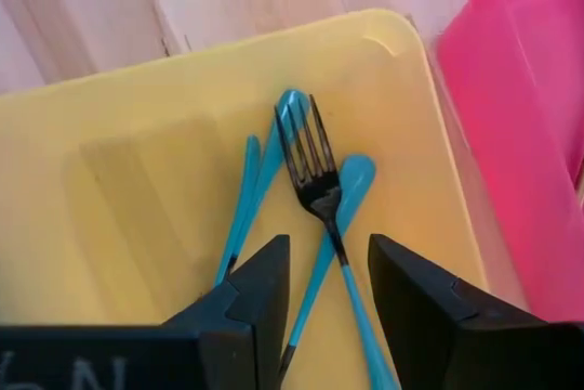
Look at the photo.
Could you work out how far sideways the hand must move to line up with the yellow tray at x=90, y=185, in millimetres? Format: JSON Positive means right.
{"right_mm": -125}

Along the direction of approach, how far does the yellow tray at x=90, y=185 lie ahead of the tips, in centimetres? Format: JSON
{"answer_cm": 8.0}

